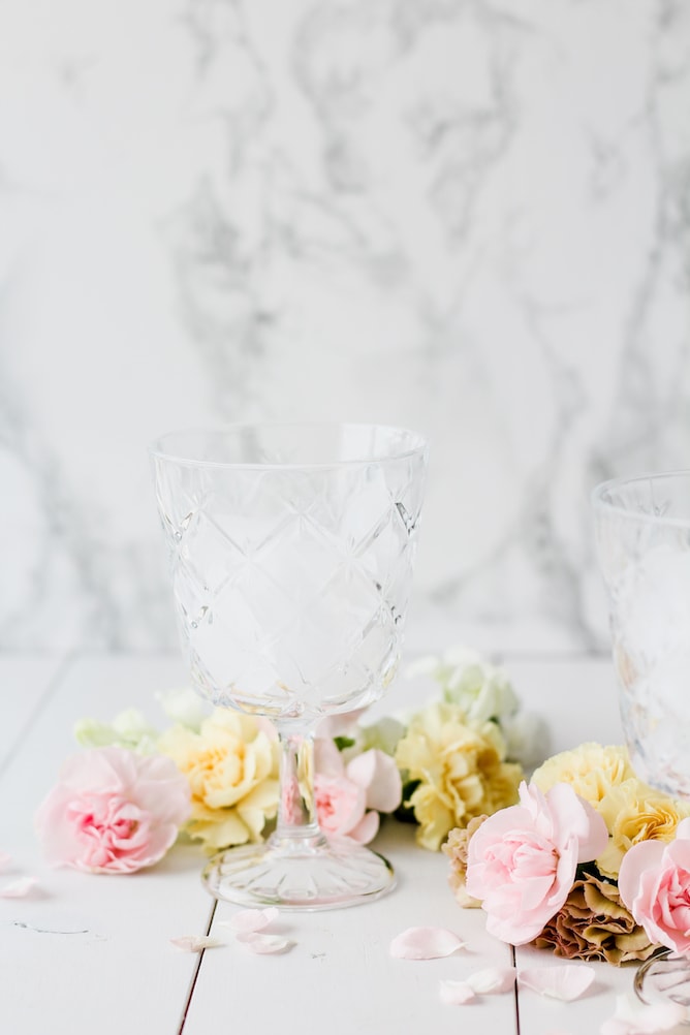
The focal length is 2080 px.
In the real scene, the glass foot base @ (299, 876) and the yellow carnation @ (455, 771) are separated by three inches, point to point.
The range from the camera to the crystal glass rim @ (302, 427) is twenty-nine inches.
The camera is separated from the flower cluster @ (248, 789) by twenty-eight inches.
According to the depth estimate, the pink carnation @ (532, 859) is twenty-five inches from the camera.
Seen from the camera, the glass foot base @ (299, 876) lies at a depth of twenty-seven inches.
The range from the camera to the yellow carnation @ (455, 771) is twenty-eight inches.
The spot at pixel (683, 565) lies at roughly twenty-four inches from the camera.
